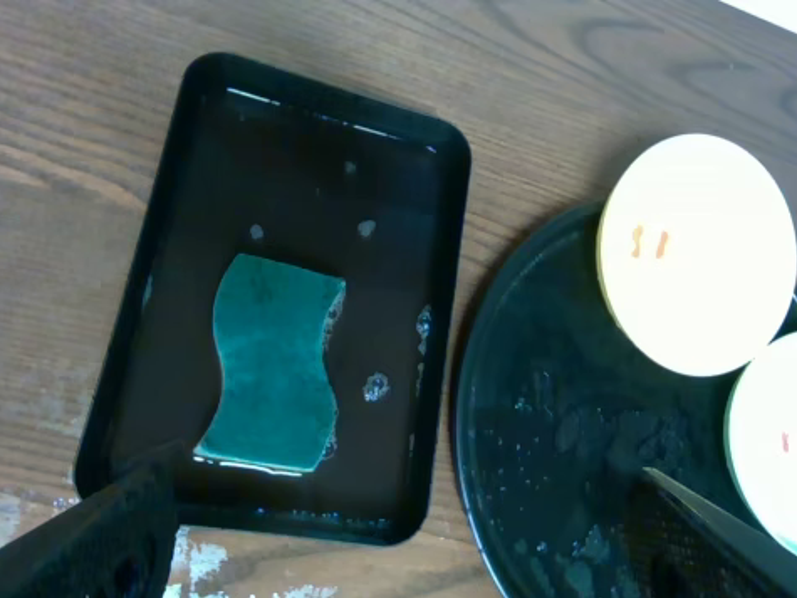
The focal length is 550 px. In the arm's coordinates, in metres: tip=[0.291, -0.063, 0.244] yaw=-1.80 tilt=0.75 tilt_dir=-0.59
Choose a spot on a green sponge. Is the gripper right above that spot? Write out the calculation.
Green sponge: at (270, 363)
Spot straight below the gripper: (270, 452)
Gap right in the picture ≈ -0.002 m
Gap up in the picture ≈ 0.050 m
Picture right, in the arm's axes = (cos(yaw), sin(yaw)) = (cos(-1.80), sin(-1.80)) = (-0.227, -0.974)
Picture up, in the arm's axes = (-sin(yaw), cos(yaw)) = (0.974, -0.227)
Move = gap right · picture right + gap up · picture up = -0.002 · (-0.227, -0.974) + 0.050 · (0.974, -0.227) = (0.049, -0.009) m
Goal = tip + move = (0.291, -0.063) + (0.049, -0.009) = (0.340, -0.072) m
Distance to move = √(0.049² + (-0.009)²) = 0.050 m
Lined up (within 0.02 m)? 0.050 ≥ 0.02, so no
